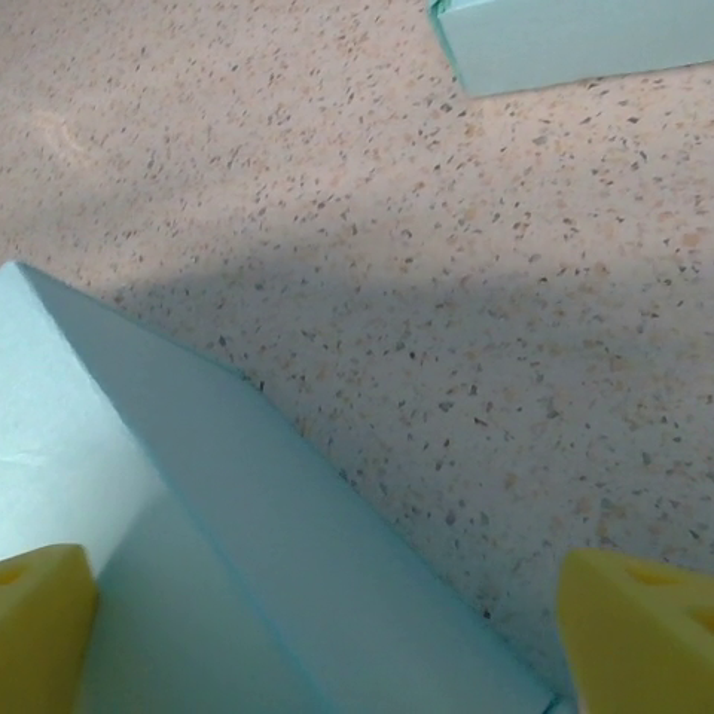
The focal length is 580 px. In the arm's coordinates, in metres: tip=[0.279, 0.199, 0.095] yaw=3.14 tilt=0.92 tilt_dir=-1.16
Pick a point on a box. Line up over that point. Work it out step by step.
Box: pixel (211, 506)
Where the gripper would land: (470, 578)
Gap right in the image ≈ -0.018 m
Gap up in the image ≈ 0.012 m
Image right, in the arm's axes = (cos(yaw), sin(yaw)) = (cos(3.14), sin(3.14)) = (-1.000, 0.002)
Image up, in the arm's axes = (-sin(yaw), cos(yaw)) = (-0.002, -1.000)
Move = gap right · image right + gap up · image up = -0.018 · (-1.000, 0.002) + 0.012 · (-0.002, -1.000) = (0.018, -0.012) m
Target = tip + move = (0.279, 0.199) + (0.018, -0.012) = (0.297, 0.187) m
Length of the move = √(0.018² + (-0.012)²) = 0.022 m
Lined up before the move (within 0.02 m)? 0.022 ≥ 0.02, so no
